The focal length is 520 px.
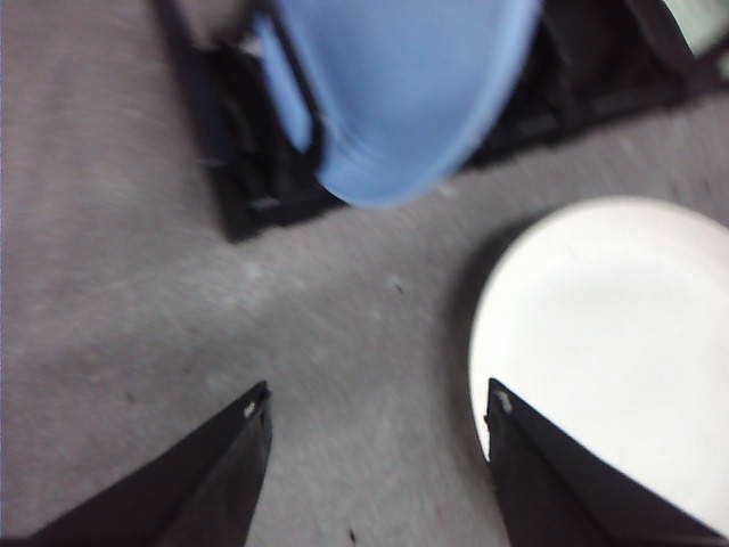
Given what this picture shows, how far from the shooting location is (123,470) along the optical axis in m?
0.243

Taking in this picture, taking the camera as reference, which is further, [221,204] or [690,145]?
[690,145]

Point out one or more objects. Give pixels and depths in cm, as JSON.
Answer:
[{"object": "white plate", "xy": [604, 354], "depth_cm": 28.9}]

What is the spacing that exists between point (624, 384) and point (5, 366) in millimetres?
317

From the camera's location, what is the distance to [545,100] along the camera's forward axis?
1.024ft

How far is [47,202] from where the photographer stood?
11.01 inches

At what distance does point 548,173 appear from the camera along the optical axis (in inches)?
12.93

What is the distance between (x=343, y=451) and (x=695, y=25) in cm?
34.3

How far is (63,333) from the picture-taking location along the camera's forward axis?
0.850 feet

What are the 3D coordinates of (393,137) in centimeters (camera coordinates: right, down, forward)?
(0.7, -6.8, 25.9)

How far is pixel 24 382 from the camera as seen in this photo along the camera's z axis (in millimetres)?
250

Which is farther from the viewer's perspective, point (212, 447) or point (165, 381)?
point (165, 381)

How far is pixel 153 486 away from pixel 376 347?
20.1 cm

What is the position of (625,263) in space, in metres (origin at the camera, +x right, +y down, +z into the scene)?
(0.145, -0.005, 0.306)

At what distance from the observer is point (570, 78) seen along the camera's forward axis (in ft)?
1.025

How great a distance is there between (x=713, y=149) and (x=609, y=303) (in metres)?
0.145

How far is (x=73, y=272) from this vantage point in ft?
0.883

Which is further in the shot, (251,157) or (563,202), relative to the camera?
(563,202)
